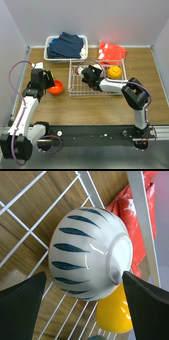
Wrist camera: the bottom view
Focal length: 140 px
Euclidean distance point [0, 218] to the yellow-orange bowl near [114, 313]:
19.6 cm
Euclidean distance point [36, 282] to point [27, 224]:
7.6 cm
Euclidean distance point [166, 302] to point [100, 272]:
6.6 cm
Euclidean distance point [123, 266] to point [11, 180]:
14.7 cm
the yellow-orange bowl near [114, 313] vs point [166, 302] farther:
The yellow-orange bowl near [114, 313]
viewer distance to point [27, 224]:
16.4 cm
